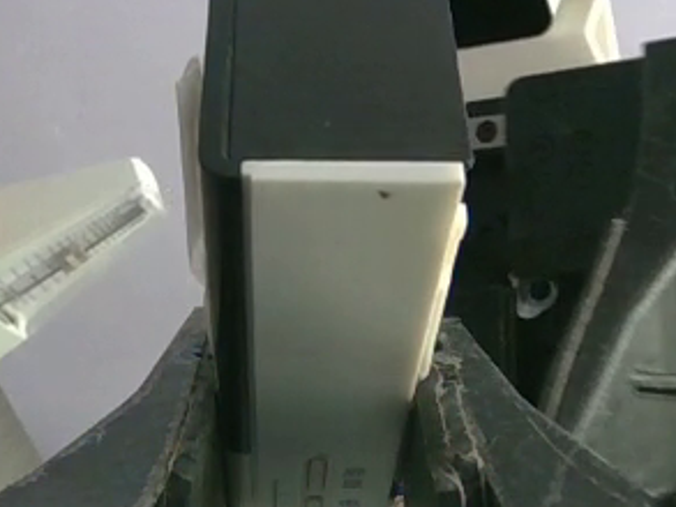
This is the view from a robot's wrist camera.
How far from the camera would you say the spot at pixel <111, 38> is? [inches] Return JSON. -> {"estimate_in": 32.1}
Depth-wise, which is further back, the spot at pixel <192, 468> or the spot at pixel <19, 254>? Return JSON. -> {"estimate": "spot at pixel <19, 254>"}
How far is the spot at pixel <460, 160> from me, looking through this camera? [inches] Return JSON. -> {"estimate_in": 3.4}
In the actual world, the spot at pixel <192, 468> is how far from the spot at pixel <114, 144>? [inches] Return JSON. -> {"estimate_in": 30.1}
